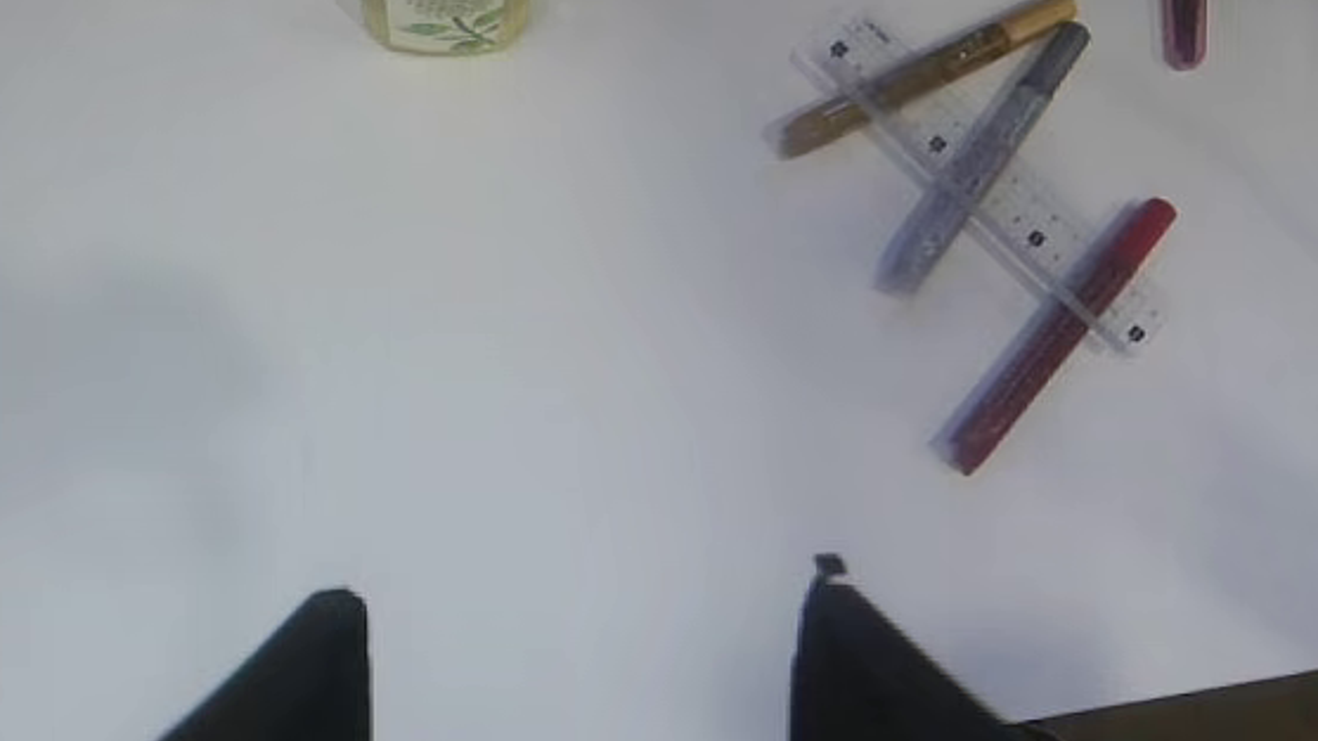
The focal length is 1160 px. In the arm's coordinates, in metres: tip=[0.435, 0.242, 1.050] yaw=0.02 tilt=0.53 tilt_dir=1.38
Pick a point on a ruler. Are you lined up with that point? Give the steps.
Ruler: pixel (987, 192)
Where the gripper would land: (467, 581)
Gap right in the image ≈ 0.195 m
Gap up in the image ≈ 0.147 m
Image right, in the arm's axes = (cos(yaw), sin(yaw)) = (cos(0.02), sin(0.02)) = (1.000, 0.020)
Image up, in the arm's axes = (-sin(yaw), cos(yaw)) = (-0.020, 1.000)
Move = gap right · image right + gap up · image up = 0.195 · (1.000, 0.020) + 0.147 · (-0.020, 1.000) = (0.192, 0.151) m
Goal = tip + move = (0.435, 0.242) + (0.192, 0.151) = (0.627, 0.393) m
Distance to move = √(0.192² + 0.151²) = 0.244 m
Lined up (within 0.02 m)? 0.244 ≥ 0.02, so no
